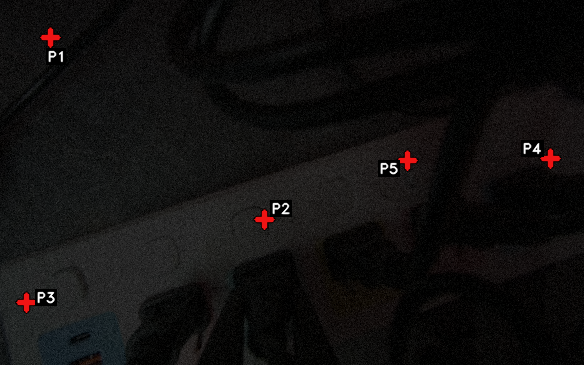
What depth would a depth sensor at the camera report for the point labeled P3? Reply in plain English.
The camera is separated from the point labeled P3 by 0.095 m.

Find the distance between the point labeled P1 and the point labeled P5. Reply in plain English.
Measured point to point, the point labeled P1 and the point labeled P5 are 0.209 m apart.

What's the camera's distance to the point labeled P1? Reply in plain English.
The point labeled P1 sits 0.122 m from the camera.

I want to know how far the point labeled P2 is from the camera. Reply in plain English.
Along the camera's viewing axis, the point labeled P2 is 0.110 m out.

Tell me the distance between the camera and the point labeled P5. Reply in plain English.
In this image, the depth of the point labeled P5 is roughly 0.120 m.

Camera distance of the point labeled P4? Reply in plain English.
From the lens, the point labeled P4 is about 0.130 m away.

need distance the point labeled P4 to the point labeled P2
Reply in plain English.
Between the point labeled P4 and the point labeled P2, the distance is 0.142 m.

